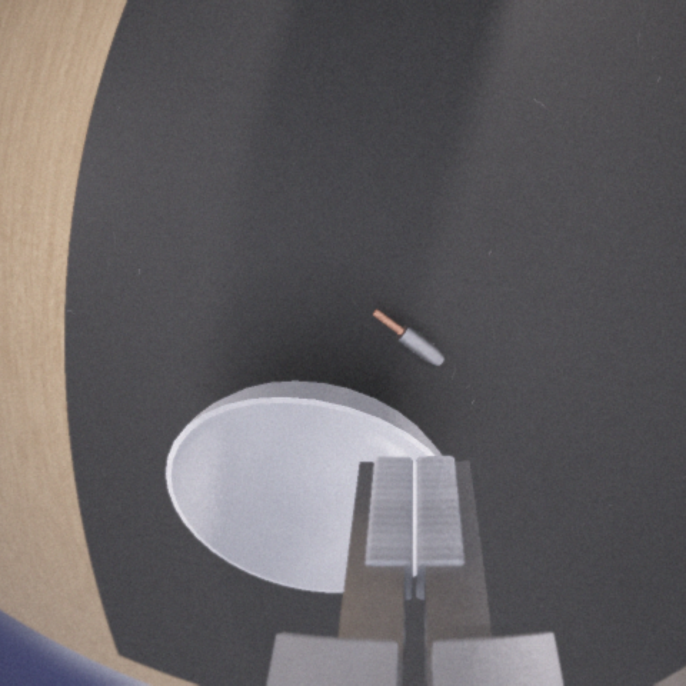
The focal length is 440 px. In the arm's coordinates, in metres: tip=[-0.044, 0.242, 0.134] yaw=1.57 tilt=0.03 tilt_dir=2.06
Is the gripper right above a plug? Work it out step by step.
Plug: pixel (413, 340)
Where the gripper would land: (408, 309)
Error right in the image ≈ 0.002 m
Error up in the image ≈ -0.013 m
Image right, in the arm's axes = (cos(yaw), sin(yaw)) = (cos(1.57), sin(1.57)) = (0.001, 1.000)
Image up, in the arm's axes = (-sin(yaw), cos(yaw)) = (-1.000, 0.001)
Move = error right × image right + error up × image up = 0.002 × (0.001, 1.000) + (-0.013) × (-1.000, 0.001) = (0.013, 0.002) m
New position = tip + move = (-0.044, 0.242) + (0.013, 0.002) = (-0.031, 0.244) m
Length of the move = √(0.013² + 0.002²) = 0.013 m
Lined up (within 0.02 m)? 0.013 < 0.02, so yes
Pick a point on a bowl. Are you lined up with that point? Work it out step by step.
Bowl: pixel (285, 476)
Where the gripper would land: (408, 309)
Error right in the image ≈ -0.084 m
Error up in the image ≈ -0.117 m
Image right, in the arm's axes = (cos(yaw), sin(yaw)) = (cos(1.57), sin(1.57)) = (0.001, 1.000)
Image up, in the arm's axes = (-sin(yaw), cos(yaw)) = (-1.000, 0.001)
Move = error right × image right + error up × image up = -0.084 × (0.001, 1.000) + (-0.117) × (-1.000, 0.001) = (0.117, -0.084) m
New position = tip + move = (-0.044, 0.242) + (0.117, -0.084) = (0.073, 0.158) m
Length of the move = √(0.117² + (-0.084)²) = 0.144 m
Lined up (within 0.02 m)? 0.144 ≥ 0.02, so no
